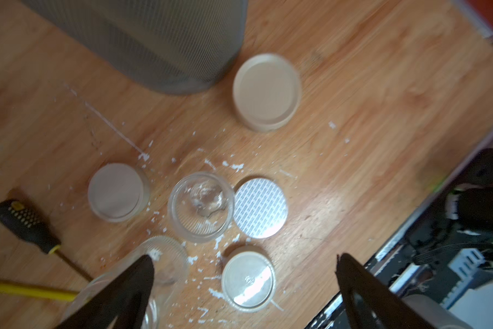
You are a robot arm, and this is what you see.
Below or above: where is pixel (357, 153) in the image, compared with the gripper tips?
Above
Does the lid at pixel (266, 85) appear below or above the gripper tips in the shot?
Above
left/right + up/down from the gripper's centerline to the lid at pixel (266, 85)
Right 2.7 cm / up 6.3 cm
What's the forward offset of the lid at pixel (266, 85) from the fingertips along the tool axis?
About 16.6 cm
